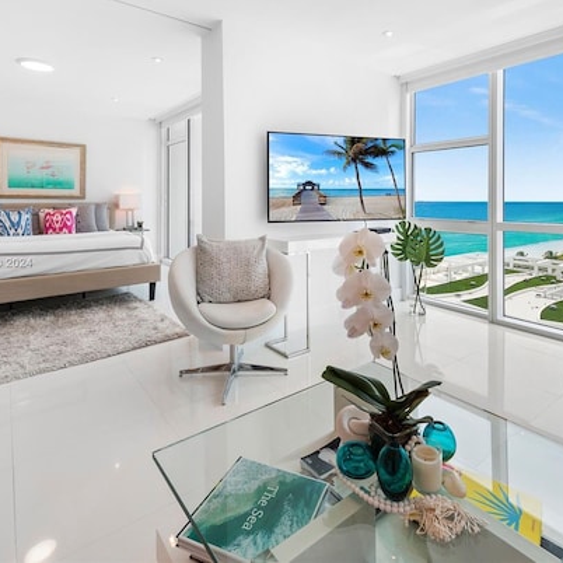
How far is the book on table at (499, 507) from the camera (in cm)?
108.8
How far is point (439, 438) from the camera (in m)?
1.161
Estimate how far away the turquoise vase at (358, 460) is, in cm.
105.7
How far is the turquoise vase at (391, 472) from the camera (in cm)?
97.1
